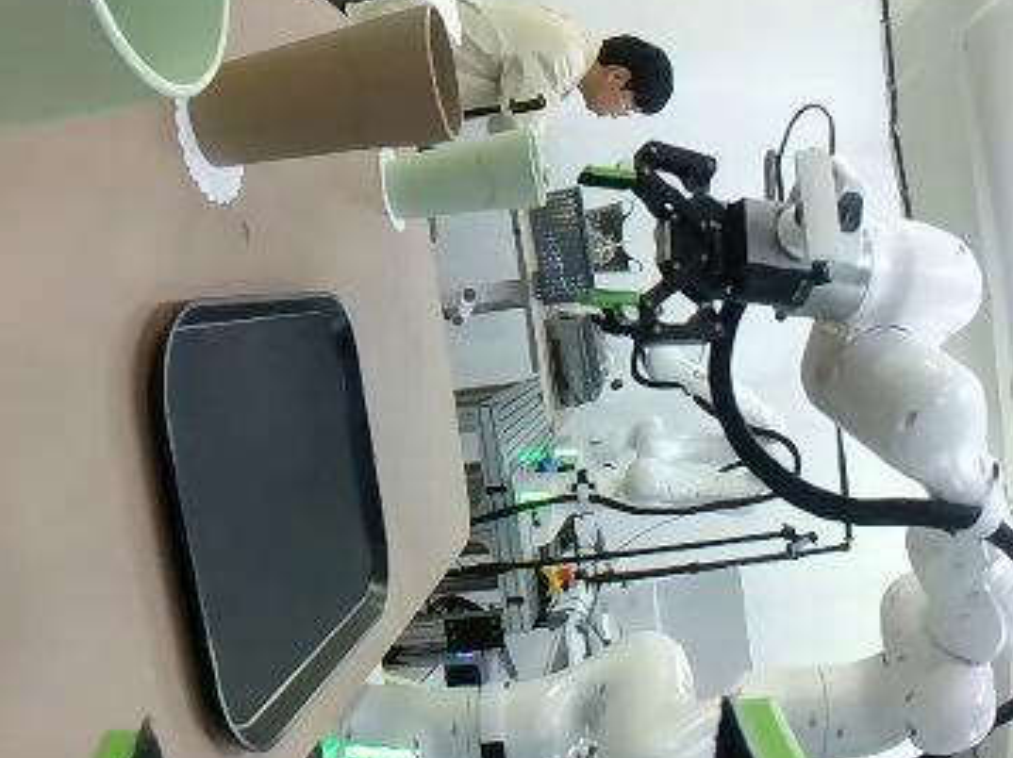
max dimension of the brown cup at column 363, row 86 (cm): 16.6
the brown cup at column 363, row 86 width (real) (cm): 7.3
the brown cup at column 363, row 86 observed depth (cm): 59.5
